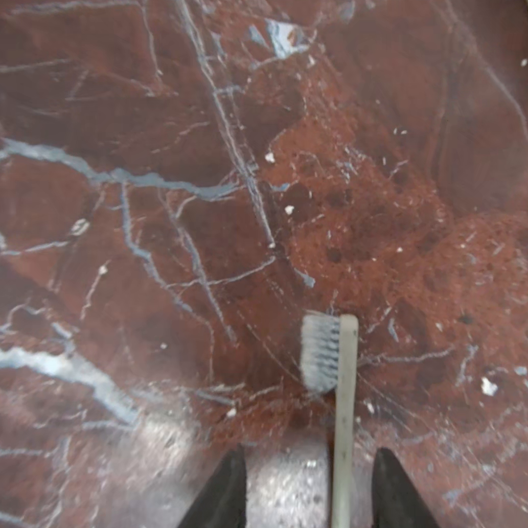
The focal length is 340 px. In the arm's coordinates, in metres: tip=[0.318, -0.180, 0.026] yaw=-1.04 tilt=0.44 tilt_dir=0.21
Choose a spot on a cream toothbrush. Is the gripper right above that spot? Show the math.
Cream toothbrush: pixel (328, 333)
Going straight down, the gripper lands at: (301, 437)
Offset right in the image ≈ 0.008 m
Offset up in the image ≈ 0.031 m
Image right, in the arm's axes = (cos(yaw), sin(yaw)) = (cos(-1.04), sin(-1.04)) = (0.506, -0.862)
Image up, in the arm's axes = (-sin(yaw), cos(yaw)) = (0.862, 0.506)
Move = offset right × image right + offset up × image up = 0.008 × (0.506, -0.862) + 0.031 × (0.862, 0.506) = (0.031, 0.009) m
New position = tip + move = (0.318, -0.180) + (0.031, 0.009) = (0.349, -0.171) m
Distance to move = √(0.031² + 0.009²) = 0.032 m
Lined up (within 0.02 m)? 0.032 ≥ 0.02, so no
